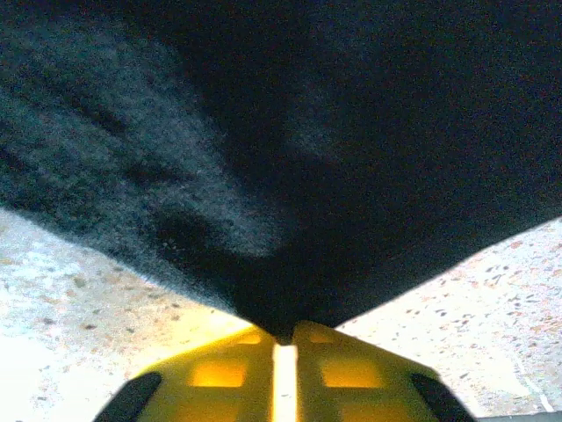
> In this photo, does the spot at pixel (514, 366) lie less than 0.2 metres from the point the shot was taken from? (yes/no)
Yes
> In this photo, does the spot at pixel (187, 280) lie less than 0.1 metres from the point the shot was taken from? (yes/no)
Yes
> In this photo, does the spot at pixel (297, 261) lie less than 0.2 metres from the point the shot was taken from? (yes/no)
Yes
